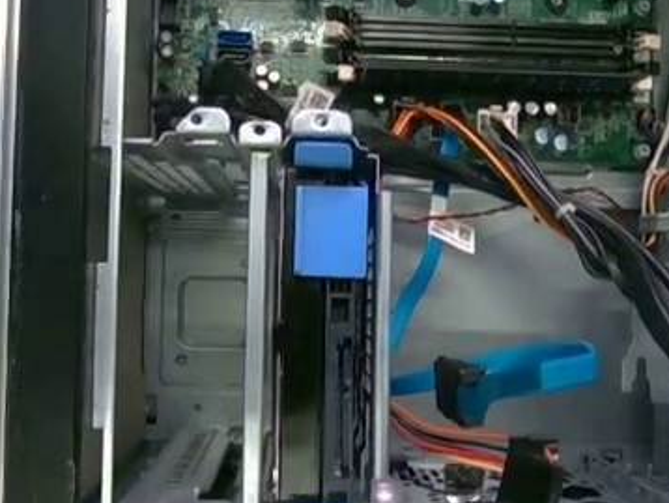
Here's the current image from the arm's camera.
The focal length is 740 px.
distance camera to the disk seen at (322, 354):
21.9 centimeters
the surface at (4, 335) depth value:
36.4 centimeters
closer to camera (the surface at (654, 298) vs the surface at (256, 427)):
the surface at (256, 427)
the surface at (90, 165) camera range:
20.0 centimeters
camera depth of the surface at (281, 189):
22.8 centimeters
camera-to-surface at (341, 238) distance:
21.6 centimeters
